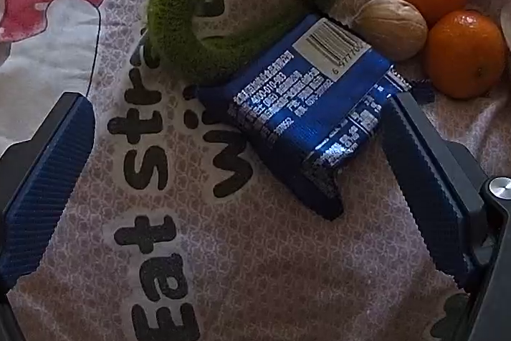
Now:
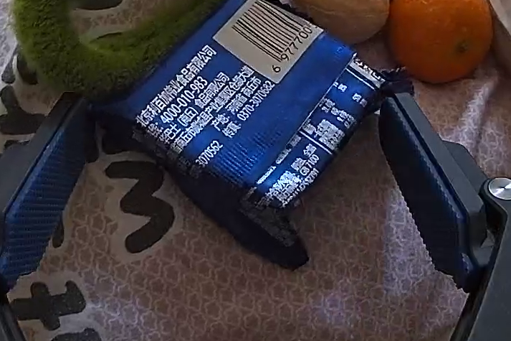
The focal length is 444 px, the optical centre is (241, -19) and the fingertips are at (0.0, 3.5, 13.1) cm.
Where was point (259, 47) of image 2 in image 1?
[324, 55]
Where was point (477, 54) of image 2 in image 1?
[491, 78]
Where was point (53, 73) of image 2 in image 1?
[175, 59]
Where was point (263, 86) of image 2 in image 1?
[325, 83]
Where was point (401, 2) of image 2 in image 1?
[435, 33]
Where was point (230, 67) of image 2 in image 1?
[303, 67]
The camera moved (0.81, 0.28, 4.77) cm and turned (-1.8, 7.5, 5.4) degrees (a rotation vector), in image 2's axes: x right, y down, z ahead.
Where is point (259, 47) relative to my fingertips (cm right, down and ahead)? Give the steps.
Match in image 1: (324, 55)
Lens distortion: too large to triangulate
Depth ≈ 11.5 cm
Right of the camera = (x − centre x) × depth / focal length = (259 − 241) × 11.5 / 444 = 0.5 cm
Down from the camera = (y − centre y) × depth / focal length = (47 − (-19)) × 11.5 / 444 = 1.7 cm
Offset = (right, down, depth) − fingertips = (0.5, 1.7, 11.5) − (0.0, 3.5, 13.1) = (0.5, -1.8, -1.6) cm
Between the fingers? no
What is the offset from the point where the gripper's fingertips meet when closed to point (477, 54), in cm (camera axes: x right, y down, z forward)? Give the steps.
Match in image 1: (491, 78)
Lens distortion: too large to triangulate
Depth ≈ 13.8 cm
Right of the camera ≈ 8.3 cm
Down from the camera ≈ 2.6 cm
Offset = (right, down, depth) − fingertips = (8.3, 2.6, 13.8) − (0.0, 3.5, 13.1) = (8.3, -0.9, 0.7) cm
Between the fingers? no
